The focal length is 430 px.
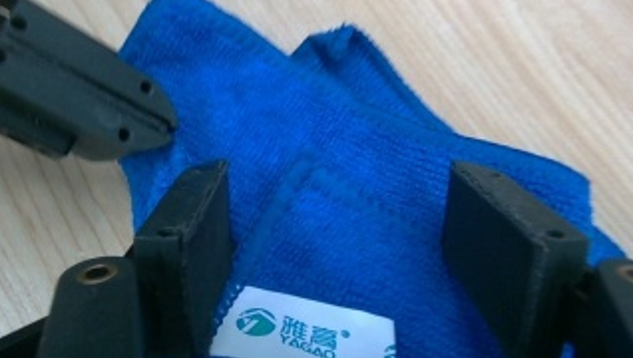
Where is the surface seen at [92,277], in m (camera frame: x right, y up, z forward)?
(-0.032, -0.014, 0.061)

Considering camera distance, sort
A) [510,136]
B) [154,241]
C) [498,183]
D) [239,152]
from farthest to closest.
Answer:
[510,136], [239,152], [498,183], [154,241]

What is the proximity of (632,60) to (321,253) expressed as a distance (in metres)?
0.14

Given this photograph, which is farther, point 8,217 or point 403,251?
point 8,217

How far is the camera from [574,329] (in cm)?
6.8

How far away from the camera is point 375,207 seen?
10.3 centimetres

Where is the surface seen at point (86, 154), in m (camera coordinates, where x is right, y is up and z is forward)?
(-0.061, 0.007, 0.113)

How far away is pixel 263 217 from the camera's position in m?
0.10

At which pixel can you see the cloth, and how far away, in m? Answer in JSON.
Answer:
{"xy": [357, 185], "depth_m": 0.105}

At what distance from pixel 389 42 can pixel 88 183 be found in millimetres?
108

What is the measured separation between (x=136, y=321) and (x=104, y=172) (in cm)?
8.8

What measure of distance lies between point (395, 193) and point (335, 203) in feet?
0.05

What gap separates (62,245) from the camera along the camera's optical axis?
0.12 m

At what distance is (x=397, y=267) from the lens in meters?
0.10

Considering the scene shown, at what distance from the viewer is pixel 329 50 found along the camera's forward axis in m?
0.13

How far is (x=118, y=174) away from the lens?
12.7 centimetres

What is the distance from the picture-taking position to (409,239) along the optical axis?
0.326ft

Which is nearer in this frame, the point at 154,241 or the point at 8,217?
the point at 154,241
